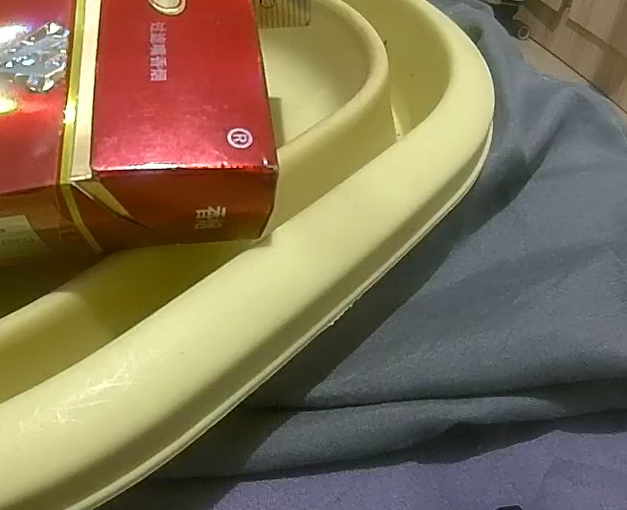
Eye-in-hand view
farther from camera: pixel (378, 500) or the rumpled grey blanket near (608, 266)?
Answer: the rumpled grey blanket near (608, 266)
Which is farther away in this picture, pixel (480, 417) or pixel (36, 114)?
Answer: pixel (480, 417)
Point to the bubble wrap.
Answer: not in this picture
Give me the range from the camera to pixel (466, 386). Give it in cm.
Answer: about 13 cm
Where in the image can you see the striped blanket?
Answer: not in view
